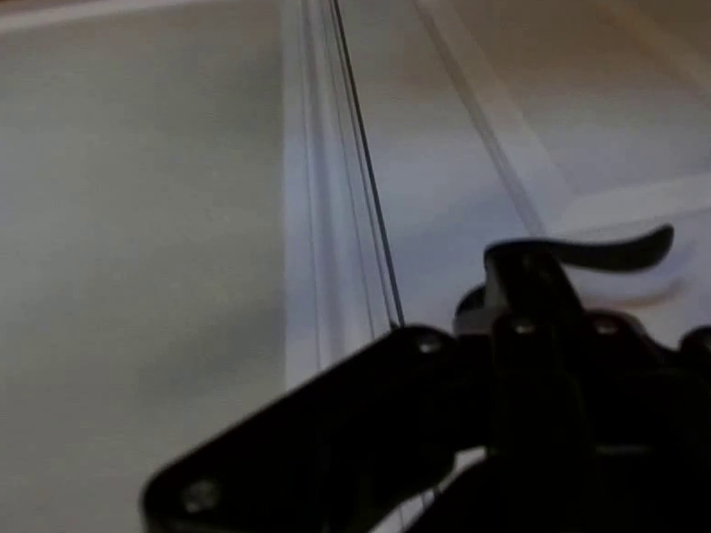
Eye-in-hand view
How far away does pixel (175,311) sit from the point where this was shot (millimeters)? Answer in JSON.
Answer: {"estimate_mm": 476}
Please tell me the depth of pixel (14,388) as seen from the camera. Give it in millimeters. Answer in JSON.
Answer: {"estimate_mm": 440}
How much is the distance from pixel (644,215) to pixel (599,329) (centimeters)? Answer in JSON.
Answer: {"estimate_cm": 38.5}
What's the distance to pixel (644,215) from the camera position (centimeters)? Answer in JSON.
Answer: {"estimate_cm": 47.1}
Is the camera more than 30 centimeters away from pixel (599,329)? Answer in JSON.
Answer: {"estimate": false}
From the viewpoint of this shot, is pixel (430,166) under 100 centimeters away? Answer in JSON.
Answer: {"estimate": true}
